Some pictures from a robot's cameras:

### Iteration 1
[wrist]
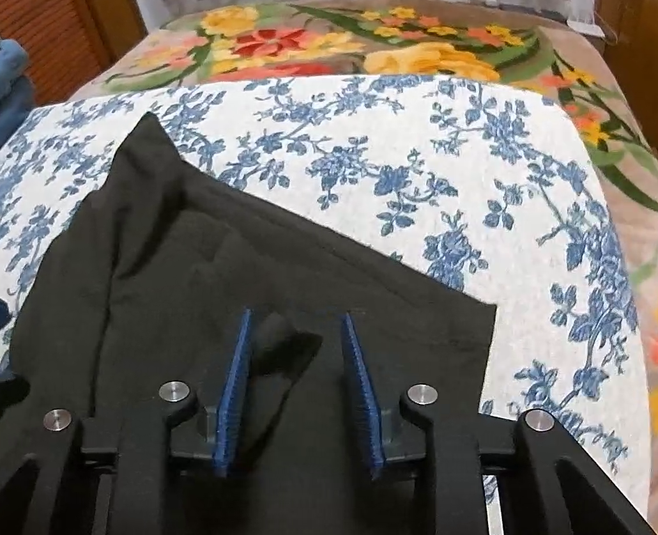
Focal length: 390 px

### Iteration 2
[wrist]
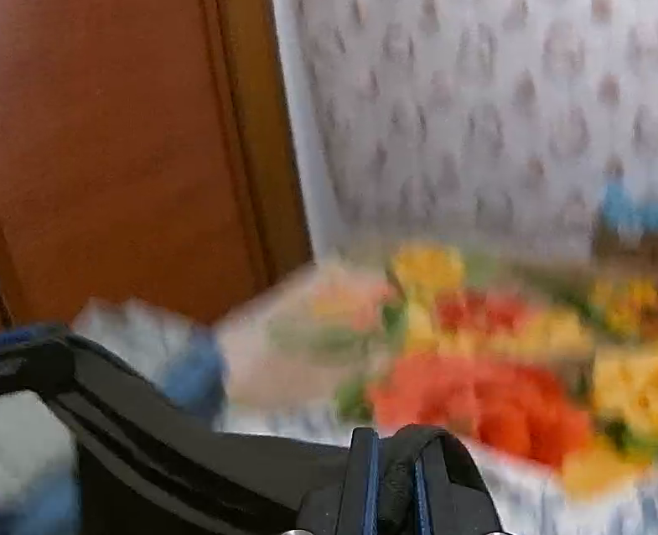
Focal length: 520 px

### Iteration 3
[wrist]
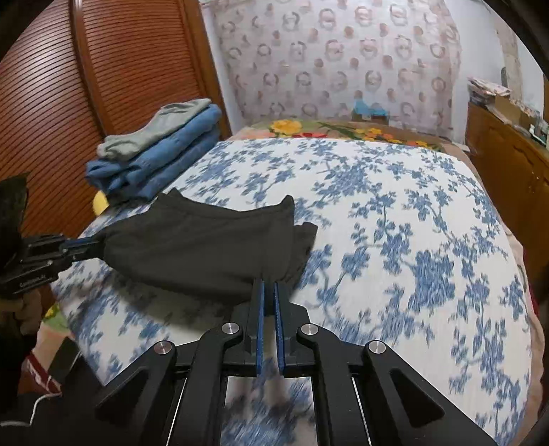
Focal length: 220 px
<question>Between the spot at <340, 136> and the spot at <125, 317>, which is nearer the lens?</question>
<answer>the spot at <125, 317></answer>
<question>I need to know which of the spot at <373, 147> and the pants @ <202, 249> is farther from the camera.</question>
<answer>the spot at <373, 147></answer>
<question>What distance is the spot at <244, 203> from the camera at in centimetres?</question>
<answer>27.5 cm</answer>
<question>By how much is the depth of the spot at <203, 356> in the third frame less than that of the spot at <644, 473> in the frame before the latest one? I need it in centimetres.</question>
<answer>54.7 cm</answer>
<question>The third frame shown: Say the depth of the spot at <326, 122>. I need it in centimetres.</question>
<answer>130.6 cm</answer>
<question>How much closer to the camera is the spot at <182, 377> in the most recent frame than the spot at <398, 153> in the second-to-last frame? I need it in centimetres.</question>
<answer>206.3 cm</answer>
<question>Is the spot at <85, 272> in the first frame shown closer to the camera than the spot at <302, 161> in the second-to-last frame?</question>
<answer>yes</answer>
